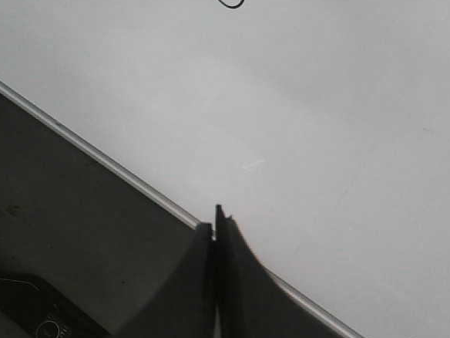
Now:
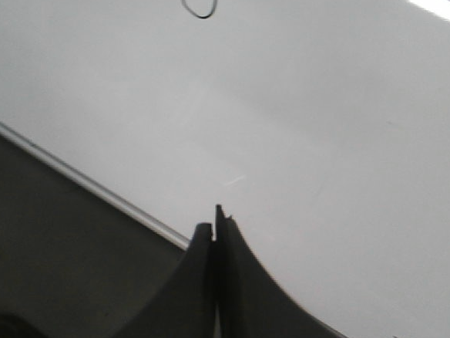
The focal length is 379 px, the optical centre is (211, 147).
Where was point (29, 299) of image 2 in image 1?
[50, 262]
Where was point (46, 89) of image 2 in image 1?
[71, 71]
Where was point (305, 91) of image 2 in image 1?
[333, 89]
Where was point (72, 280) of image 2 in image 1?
[91, 247]
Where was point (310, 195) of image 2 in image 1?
[329, 193]
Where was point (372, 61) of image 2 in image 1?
[406, 63]
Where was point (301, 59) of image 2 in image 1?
[331, 57]
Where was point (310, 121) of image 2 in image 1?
[335, 120]
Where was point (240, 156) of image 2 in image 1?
[261, 150]
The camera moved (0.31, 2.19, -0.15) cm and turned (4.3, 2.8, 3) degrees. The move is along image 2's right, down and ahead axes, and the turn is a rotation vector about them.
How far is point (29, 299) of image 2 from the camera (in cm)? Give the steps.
Match in image 1: (50, 262)
Lens distortion: small
With the camera's turn undone = (50, 262) rotated by (-4.3, -2.8, -3) degrees = (30, 306)
Parallax in y = 306 - 299 = 7 px, too small to triangulate
Depth by eye ≈ 107.0 cm
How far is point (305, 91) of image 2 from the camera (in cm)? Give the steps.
Match in image 1: (333, 89)
Lens distortion: small
With the camera's turn undone = (333, 89) rotated by (-4.3, -2.8, -3) degrees = (309, 113)
Parallax in y = 113 - 91 = 22 px
Pixels from centre = 113 - 147 = -34 px
Depth = (focal length * move down - pixels from centre * move ahead) / parallax = (379 * 2.19 - (-34) * (-0.15)) / 22 = (830.01 - 5.1) / 22 = 824.91 / 22 = 37.5 cm
